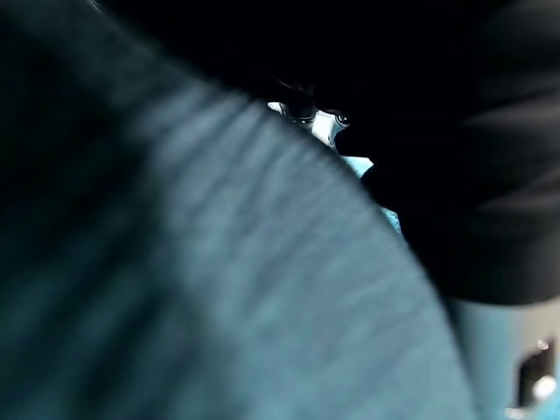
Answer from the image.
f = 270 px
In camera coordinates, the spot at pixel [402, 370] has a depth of 7.4 cm.
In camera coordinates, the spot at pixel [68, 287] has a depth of 4.7 cm.
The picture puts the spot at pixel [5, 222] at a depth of 4.5 cm.
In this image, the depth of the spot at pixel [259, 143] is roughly 8.3 cm.
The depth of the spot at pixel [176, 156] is 6.7 cm.
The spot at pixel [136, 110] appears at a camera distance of 6.5 cm.
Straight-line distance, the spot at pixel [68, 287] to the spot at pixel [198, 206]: 2.9 cm.
